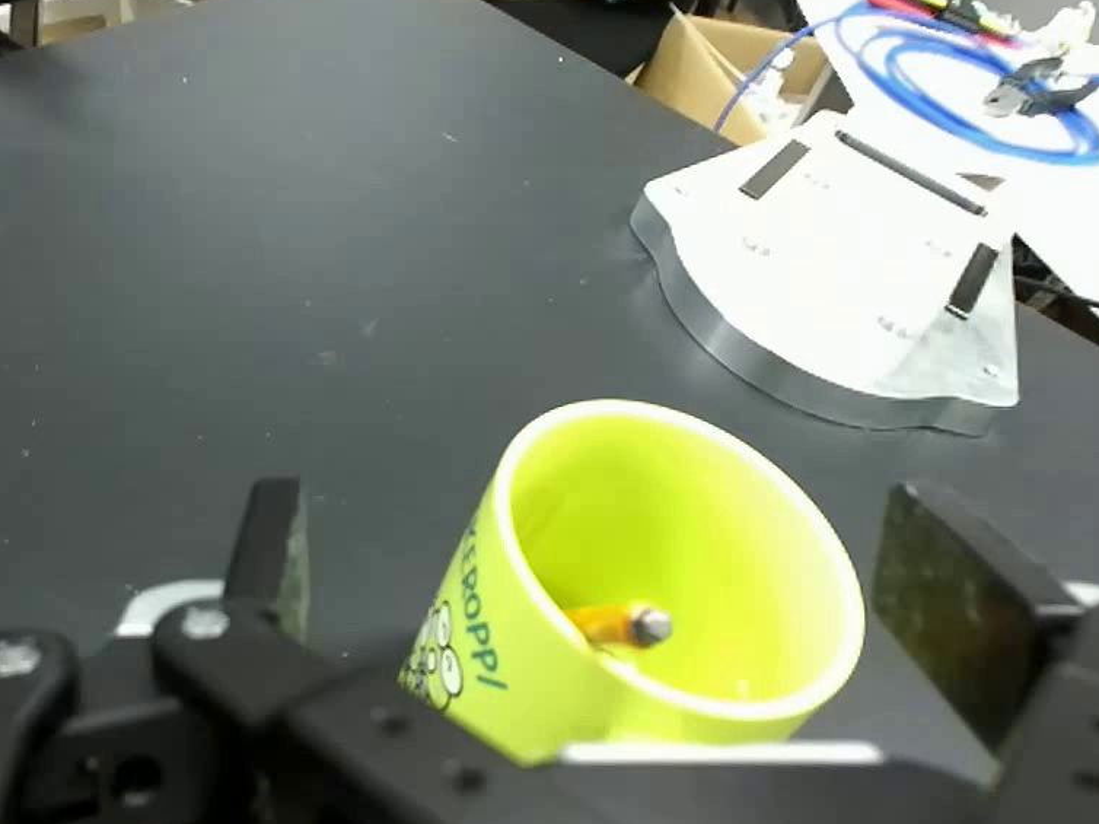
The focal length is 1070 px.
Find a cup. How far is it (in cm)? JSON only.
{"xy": [636, 509], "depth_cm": 27.5}
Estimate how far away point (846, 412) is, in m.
0.442
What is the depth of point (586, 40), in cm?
148.0
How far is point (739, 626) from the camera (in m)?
0.264
